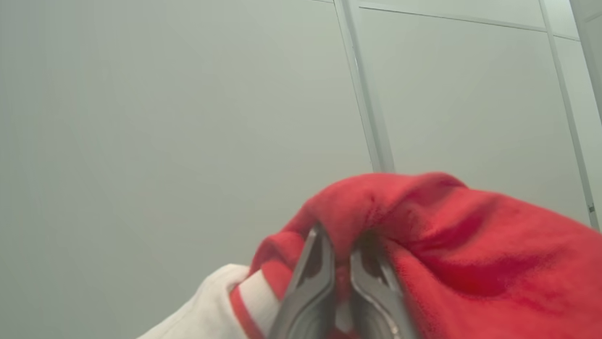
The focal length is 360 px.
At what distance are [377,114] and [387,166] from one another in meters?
0.120

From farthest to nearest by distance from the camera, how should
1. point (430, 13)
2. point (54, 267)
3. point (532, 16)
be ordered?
point (532, 16), point (430, 13), point (54, 267)

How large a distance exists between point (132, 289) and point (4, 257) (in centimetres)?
16.1

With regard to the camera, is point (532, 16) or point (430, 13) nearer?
point (430, 13)

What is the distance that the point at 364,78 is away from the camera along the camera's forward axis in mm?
783

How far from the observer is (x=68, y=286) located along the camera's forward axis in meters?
0.509

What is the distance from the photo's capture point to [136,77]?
0.592 m

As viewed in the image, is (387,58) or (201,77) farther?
(387,58)

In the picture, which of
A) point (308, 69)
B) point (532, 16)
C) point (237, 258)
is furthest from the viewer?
point (532, 16)

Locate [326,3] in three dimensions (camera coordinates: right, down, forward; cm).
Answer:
(5.5, -36.5, 77.6)

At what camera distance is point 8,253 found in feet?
1.589

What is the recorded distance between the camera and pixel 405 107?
82.1 centimetres

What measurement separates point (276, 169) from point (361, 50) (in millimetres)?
343

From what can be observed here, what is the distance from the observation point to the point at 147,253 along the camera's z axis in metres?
0.560

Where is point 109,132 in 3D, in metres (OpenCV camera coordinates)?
(-0.288, -0.055, 0.561)

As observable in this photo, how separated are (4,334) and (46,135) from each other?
0.266 m

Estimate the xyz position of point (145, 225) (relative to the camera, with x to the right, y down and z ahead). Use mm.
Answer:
(-238, 87, 564)

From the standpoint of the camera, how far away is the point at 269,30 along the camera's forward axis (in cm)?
70.9

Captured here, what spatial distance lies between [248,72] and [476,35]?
70.1 cm

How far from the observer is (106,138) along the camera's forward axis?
0.559 meters

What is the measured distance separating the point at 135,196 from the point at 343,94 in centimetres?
44.7

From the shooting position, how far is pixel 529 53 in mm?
1084
